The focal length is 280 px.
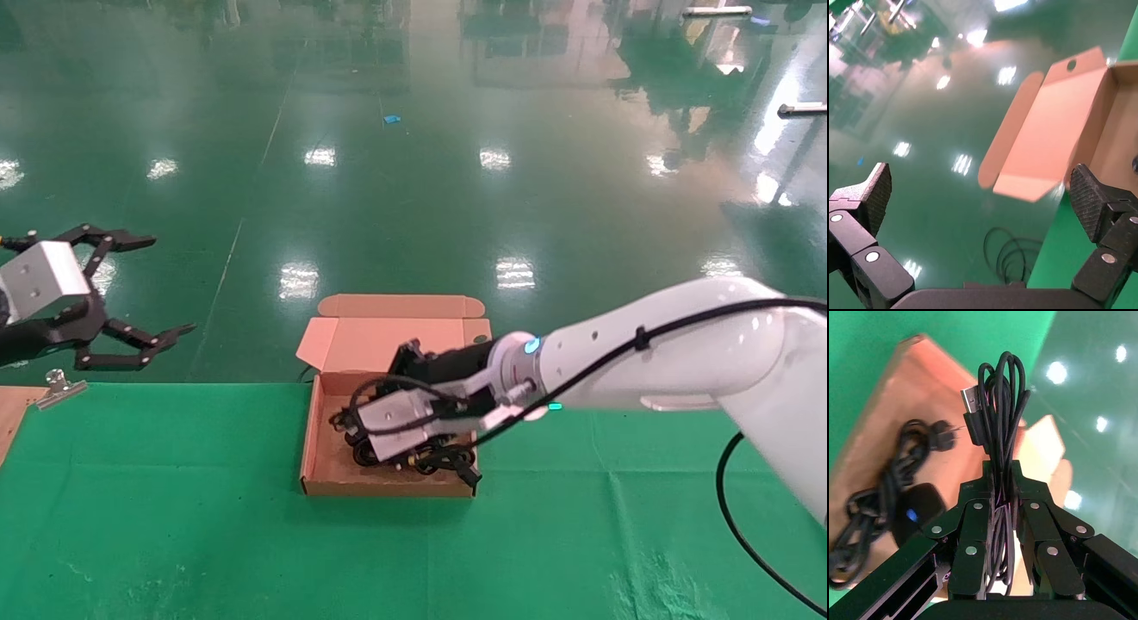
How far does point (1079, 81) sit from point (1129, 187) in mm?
222

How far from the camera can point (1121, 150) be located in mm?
469

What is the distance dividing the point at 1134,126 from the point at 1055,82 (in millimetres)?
193

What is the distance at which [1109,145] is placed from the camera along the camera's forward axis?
48.6 cm

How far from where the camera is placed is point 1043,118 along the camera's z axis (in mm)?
571

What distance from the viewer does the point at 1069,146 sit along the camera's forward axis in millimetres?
475

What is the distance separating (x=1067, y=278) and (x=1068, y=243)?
0.168 ft

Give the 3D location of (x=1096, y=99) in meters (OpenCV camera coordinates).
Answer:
(0.191, -0.093, 0.491)

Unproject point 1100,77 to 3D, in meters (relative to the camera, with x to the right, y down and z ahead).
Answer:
(0.204, -0.134, 0.505)

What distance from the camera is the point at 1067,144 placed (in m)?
0.480

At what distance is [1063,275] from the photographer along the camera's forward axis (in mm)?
426

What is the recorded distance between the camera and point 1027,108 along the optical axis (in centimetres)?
62.7

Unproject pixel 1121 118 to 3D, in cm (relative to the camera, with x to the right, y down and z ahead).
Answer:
(23.5, -6.2, 49.7)

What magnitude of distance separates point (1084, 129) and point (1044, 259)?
220 mm

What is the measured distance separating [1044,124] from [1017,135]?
0.226 feet

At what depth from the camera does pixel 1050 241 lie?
1.514ft

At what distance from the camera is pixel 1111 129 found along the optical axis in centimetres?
49.7

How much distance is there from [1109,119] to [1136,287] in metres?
0.273
